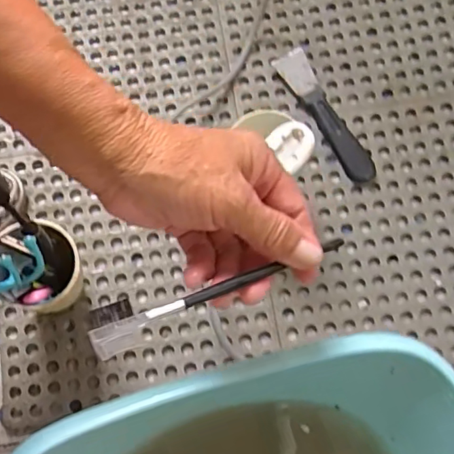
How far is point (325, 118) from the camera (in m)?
0.600
